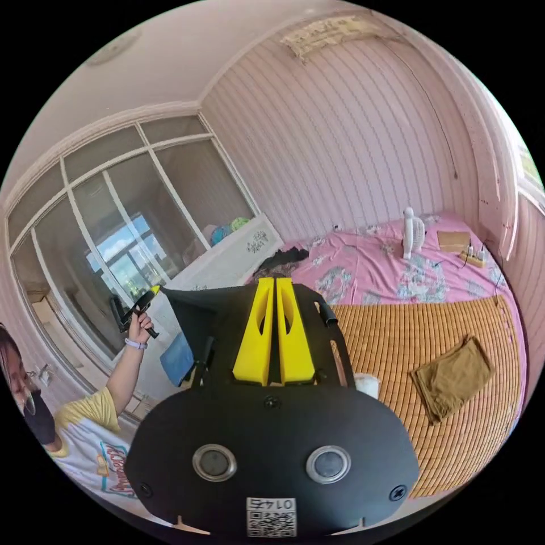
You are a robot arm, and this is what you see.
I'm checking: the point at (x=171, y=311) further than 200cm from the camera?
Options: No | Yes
No
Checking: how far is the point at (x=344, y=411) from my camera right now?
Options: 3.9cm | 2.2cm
3.9cm
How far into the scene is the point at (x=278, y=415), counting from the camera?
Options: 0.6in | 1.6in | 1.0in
1.6in
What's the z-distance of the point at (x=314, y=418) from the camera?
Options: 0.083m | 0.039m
0.039m
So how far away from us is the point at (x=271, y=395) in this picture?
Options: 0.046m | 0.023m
0.046m
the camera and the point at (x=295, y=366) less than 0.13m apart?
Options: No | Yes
Yes
